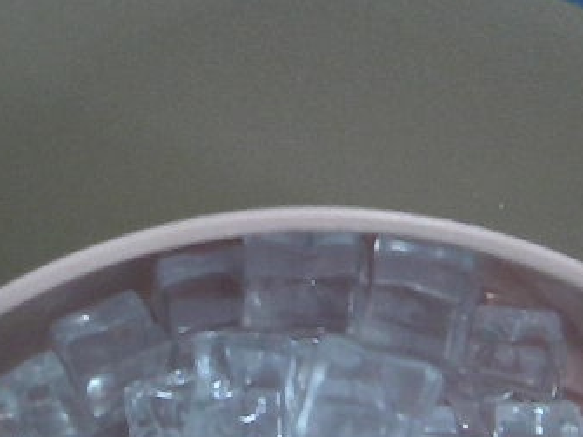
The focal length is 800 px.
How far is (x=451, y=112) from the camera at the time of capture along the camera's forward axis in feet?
0.72

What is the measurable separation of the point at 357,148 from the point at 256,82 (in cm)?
3.3

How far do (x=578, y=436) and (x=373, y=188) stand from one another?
3.23 inches

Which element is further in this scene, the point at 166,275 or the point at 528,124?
the point at 528,124

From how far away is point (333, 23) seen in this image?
21.3cm

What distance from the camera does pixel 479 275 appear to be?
0.17 m

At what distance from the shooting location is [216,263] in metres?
0.17

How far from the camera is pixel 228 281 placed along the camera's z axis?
175mm

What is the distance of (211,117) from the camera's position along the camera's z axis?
0.22 metres

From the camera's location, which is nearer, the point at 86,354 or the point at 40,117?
the point at 86,354

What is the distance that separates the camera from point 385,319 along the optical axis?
167 millimetres

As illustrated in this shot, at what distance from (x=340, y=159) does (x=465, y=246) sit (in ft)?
0.32

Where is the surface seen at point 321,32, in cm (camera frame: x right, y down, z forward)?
(0.8, -5.0, 21.4)

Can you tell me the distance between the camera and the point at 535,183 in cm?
22.5

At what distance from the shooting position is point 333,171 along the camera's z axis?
224mm

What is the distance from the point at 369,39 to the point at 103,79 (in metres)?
0.07

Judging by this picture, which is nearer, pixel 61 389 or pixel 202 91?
pixel 61 389

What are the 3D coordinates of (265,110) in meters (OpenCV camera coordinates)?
(-0.007, -0.029, 0.218)

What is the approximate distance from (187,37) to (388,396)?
0.11m

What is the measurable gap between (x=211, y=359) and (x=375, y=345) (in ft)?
0.11

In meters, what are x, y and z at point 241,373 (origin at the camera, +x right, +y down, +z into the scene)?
(-0.011, 0.032, 0.169)
